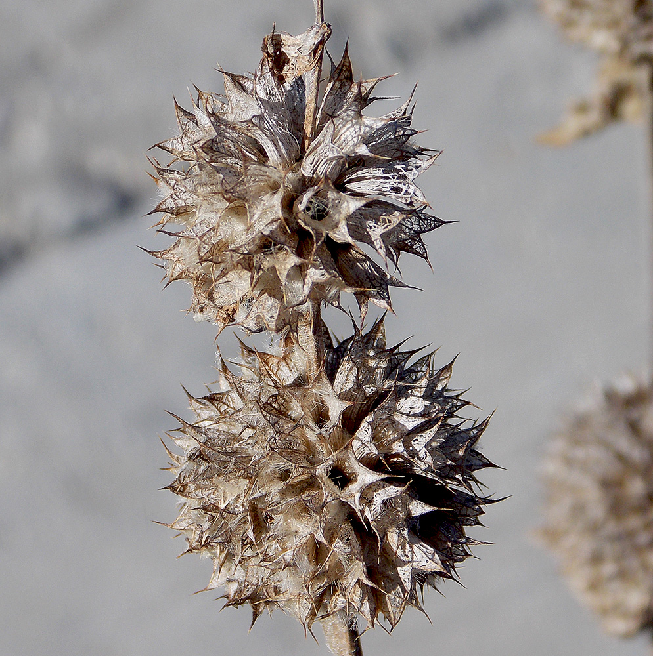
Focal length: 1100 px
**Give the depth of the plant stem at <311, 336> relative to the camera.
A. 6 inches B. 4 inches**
B

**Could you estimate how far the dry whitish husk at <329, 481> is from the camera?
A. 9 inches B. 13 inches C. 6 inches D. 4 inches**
D

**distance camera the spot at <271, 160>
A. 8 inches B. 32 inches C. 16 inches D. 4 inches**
D

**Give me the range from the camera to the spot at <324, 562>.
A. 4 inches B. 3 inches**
A

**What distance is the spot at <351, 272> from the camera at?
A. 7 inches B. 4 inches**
B

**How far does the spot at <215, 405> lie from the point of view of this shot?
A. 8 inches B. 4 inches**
B

